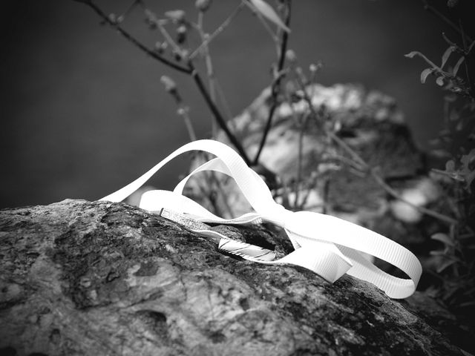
The looped ribbon at pixel (301, 228) and the thin twig at pixel (217, 113) differ in depth, and the closer of them is the looped ribbon.
The spot at (6, 285) and the spot at (410, 216) differ in depth, and the closer of them is the spot at (6, 285).
The spot at (403, 186) and the spot at (407, 265) differ in depth, and the closer of them is the spot at (407, 265).
The straight-line distance between the looped ribbon at pixel (301, 228) and the thin twig at pixel (217, 113) is 183 millimetres.
The spot at (403, 186) lies at a distance from the spot at (6, 285) of about 394 millimetres.
